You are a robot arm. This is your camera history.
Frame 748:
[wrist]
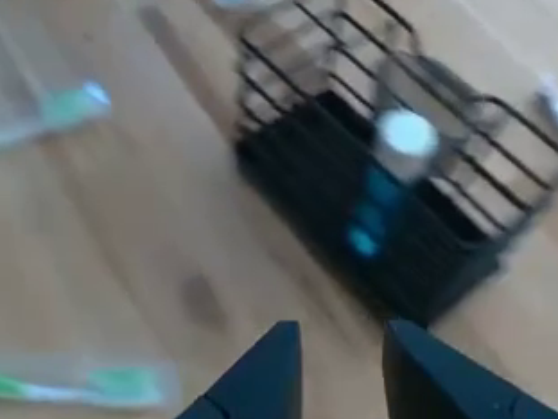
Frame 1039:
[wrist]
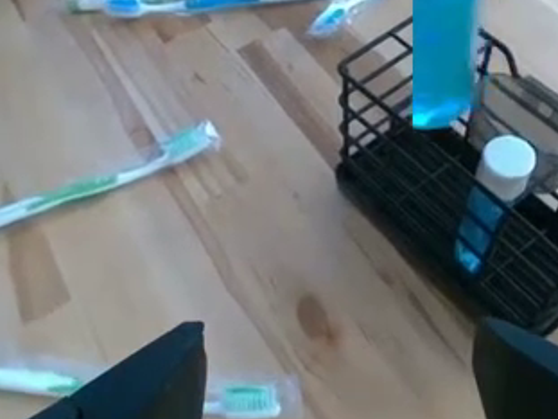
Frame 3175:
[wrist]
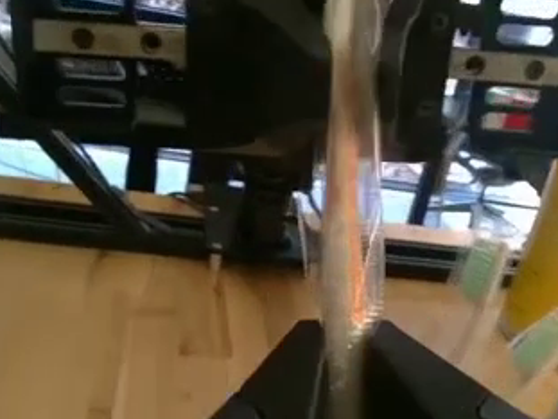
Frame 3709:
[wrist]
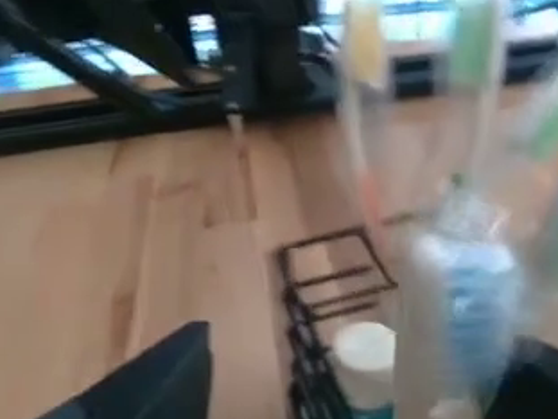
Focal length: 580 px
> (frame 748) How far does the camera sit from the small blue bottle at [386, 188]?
Approx. 10.4 inches
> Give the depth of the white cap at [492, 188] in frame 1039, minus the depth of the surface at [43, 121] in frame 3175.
3.0 inches
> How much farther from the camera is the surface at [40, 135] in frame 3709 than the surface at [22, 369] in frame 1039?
9.8 inches
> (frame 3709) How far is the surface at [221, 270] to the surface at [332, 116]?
Approx. 9.8 inches
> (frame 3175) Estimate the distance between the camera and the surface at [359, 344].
Approx. 3.8 inches
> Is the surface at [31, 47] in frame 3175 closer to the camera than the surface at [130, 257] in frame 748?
Yes
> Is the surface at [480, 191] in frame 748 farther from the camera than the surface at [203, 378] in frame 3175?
No
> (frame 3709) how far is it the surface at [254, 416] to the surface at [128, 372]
Approx. 8.9 inches
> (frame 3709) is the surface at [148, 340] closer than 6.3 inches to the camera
No
